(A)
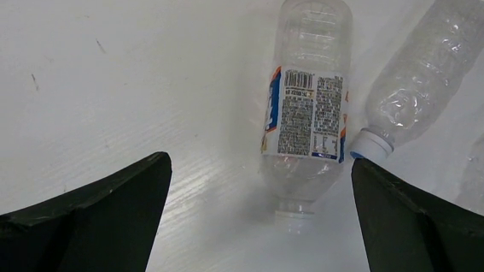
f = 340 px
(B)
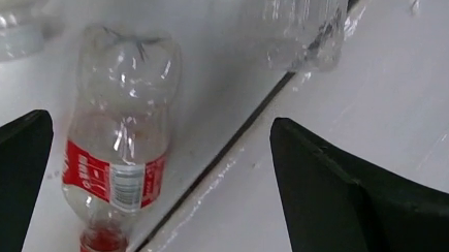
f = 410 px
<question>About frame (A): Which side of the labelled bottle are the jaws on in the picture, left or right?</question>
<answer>left</answer>
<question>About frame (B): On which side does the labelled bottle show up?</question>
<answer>left</answer>
